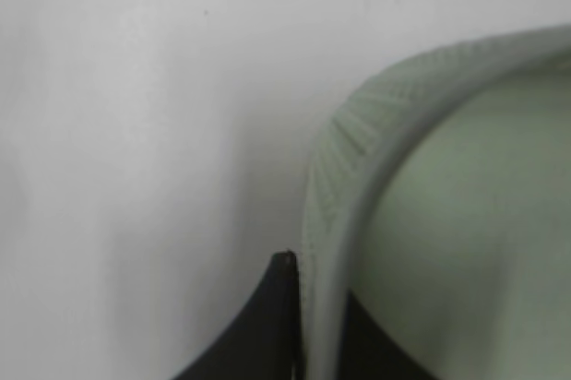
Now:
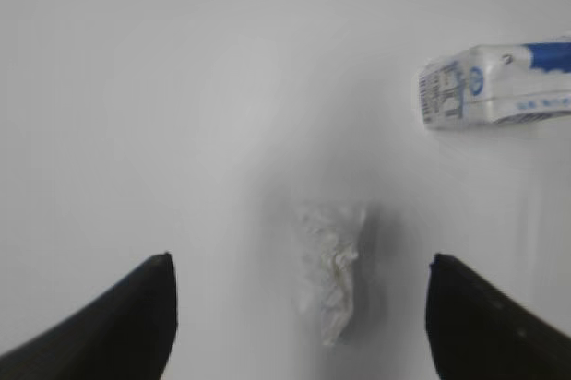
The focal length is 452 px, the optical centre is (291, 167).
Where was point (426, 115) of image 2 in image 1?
out of view
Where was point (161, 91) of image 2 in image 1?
out of view
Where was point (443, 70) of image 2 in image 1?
out of view
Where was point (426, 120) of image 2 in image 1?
out of view
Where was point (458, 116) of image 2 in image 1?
out of view
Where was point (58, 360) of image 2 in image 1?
on the gripper
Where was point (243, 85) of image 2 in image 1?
out of view
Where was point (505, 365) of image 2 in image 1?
on the gripper
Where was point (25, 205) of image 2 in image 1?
out of view
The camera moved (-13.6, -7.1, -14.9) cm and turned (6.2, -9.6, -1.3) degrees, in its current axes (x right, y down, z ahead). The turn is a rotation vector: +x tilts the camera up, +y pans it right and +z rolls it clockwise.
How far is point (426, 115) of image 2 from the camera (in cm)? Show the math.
Match in image 1: out of view, so can't triangulate
Depth by eye ≈ 31.8 cm
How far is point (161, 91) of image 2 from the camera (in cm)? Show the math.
Match in image 1: out of view, so can't triangulate
Depth by eye ≈ 32.5 cm
